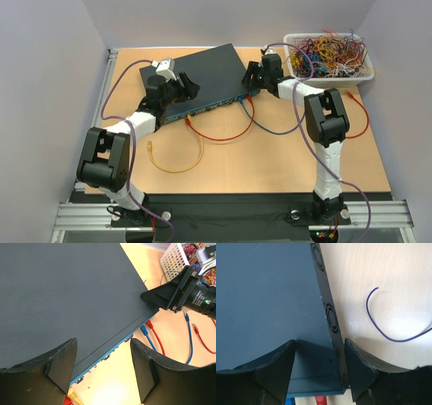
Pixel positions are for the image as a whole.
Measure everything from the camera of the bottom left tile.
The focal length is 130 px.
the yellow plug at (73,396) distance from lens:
21.0 cm
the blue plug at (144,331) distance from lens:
33.9 cm
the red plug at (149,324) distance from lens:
37.2 cm
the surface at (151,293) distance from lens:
32.2 cm
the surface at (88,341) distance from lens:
23.7 cm
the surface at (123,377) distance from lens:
30.5 cm
